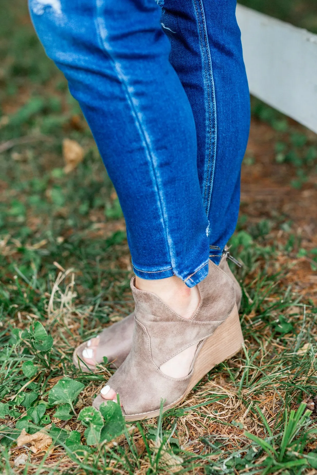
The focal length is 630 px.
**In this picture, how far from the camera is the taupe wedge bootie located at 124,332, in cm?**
91.5 cm.

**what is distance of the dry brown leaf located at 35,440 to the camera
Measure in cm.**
79.4 cm.

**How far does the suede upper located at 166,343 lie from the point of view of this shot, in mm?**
814 mm.

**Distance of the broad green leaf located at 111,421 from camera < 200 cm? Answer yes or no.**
Yes.

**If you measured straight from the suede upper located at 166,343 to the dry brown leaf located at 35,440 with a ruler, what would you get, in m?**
0.204 m.

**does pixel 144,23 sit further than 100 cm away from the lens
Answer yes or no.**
No.

